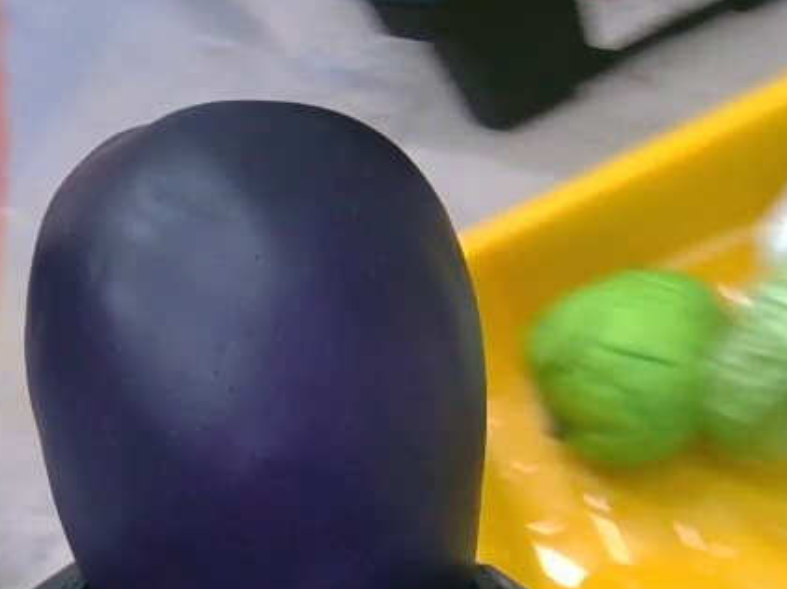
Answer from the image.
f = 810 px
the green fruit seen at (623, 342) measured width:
5.8 cm.
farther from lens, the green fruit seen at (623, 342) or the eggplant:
The green fruit.
